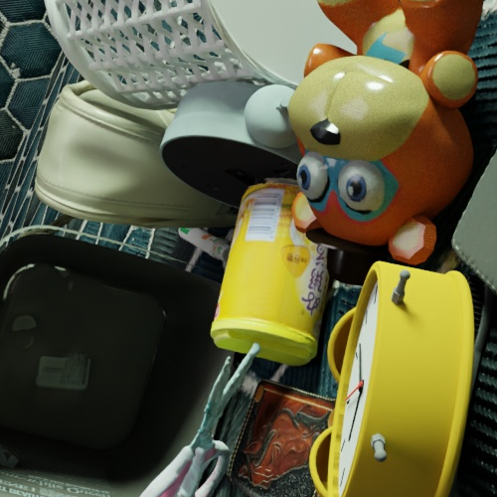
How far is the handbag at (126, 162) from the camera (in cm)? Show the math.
Opposite edges: (36, 164), (235, 217)
Real size ≈ 17.4 cm
Apparent size = √((235 − 36)² + (217 − 164)²) = 206 px
Focal length ≈ 910 px
Depth = focal length × real size / apparent size = 910 × 17.4 / 206 = 76.9 cm
